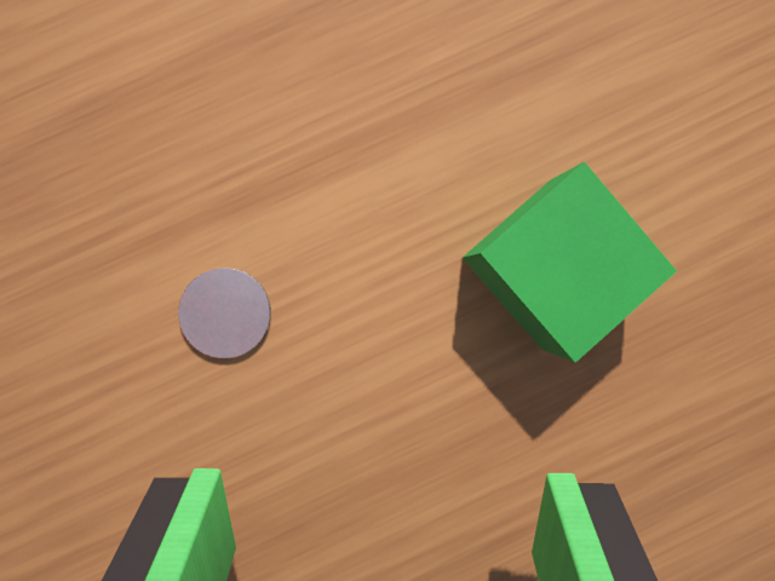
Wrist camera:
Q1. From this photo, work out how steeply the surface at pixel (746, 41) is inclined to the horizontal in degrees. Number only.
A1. 0

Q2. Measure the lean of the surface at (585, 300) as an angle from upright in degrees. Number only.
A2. 90

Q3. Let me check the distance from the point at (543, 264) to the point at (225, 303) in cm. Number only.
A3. 8

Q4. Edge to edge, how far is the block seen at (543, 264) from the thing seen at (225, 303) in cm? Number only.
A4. 5

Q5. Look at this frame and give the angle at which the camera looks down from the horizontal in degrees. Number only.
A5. 87

